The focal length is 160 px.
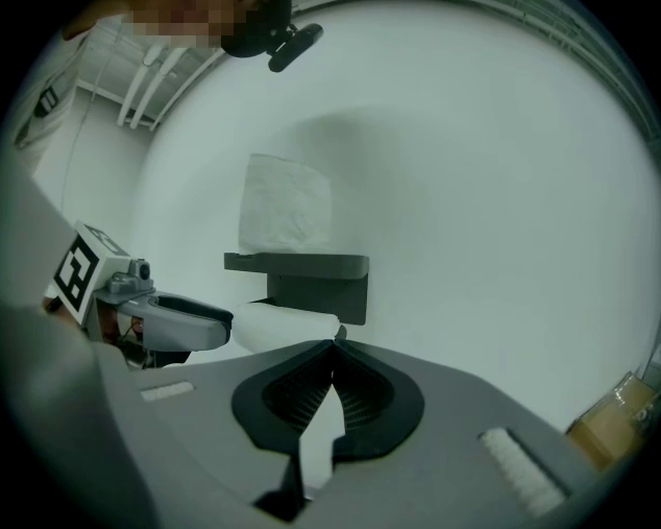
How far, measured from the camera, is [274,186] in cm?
13.6

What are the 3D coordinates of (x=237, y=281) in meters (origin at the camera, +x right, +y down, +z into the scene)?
(-0.186, 0.034, 0.288)

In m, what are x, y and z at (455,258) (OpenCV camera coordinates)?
(0.167, -0.008, 0.178)

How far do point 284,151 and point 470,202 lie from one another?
32.3 cm

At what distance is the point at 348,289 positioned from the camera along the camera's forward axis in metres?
0.220

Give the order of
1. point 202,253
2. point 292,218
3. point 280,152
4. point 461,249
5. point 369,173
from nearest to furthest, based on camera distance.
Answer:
point 292,218 < point 461,249 < point 369,173 < point 280,152 < point 202,253

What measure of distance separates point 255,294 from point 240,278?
0.050 meters

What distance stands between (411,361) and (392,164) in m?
0.241

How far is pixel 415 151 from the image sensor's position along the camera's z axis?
18.7 centimetres

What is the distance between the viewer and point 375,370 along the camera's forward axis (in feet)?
0.214

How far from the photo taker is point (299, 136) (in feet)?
0.798

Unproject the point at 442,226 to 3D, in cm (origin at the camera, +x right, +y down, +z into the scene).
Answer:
(15.1, -5.0, 18.2)

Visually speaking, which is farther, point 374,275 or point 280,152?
point 280,152

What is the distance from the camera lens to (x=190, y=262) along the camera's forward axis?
0.348 m

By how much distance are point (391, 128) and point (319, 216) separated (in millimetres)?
197

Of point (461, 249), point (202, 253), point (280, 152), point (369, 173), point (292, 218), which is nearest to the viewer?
point (292, 218)

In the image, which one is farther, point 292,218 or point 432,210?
point 432,210

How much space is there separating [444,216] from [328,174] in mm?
181

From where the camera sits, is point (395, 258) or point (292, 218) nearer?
point (292, 218)

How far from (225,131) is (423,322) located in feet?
2.098

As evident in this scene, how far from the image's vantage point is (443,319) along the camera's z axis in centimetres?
18.3

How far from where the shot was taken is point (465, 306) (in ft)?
0.569

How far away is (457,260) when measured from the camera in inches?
6.97
